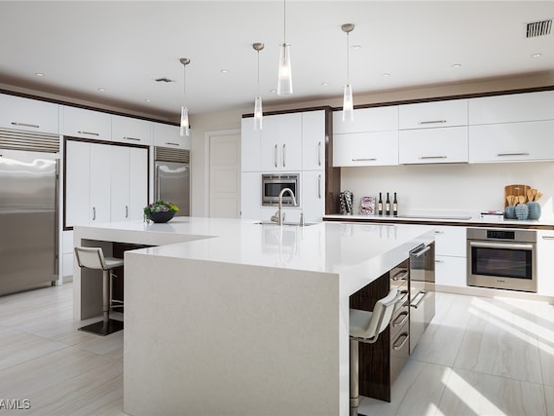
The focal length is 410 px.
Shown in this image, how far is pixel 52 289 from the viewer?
16.0ft

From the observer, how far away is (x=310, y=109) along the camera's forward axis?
5.54 m

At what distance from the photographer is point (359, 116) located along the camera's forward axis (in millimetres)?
5393

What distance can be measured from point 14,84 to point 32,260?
7.10 ft

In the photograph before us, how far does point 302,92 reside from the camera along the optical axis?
5.48 meters

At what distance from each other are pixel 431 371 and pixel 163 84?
14.0 feet

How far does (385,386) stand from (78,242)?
9.00ft

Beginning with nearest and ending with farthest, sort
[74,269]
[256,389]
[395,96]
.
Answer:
[256,389] < [74,269] < [395,96]

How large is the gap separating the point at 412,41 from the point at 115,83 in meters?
3.45

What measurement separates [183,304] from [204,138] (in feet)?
17.5

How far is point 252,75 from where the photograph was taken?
4.69m

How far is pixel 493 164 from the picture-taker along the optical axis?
16.3 ft

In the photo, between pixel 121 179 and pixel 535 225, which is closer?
pixel 535 225

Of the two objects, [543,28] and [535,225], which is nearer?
[543,28]

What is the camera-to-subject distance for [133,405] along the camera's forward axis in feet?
6.94

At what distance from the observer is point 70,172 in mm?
5176

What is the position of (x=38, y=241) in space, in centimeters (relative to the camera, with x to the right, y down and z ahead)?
(-277, 38, 479)

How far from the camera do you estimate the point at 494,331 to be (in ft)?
11.2

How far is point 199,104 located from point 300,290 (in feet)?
16.8

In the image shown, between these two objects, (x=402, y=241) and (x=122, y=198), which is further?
(x=122, y=198)

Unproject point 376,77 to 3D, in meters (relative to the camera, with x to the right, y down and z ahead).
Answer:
(1.14, -1.50, 4.76)

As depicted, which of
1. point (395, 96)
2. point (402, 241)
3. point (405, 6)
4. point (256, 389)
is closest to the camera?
point (256, 389)

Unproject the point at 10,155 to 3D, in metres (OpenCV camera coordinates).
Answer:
(-2.92, -0.57, 4.51)
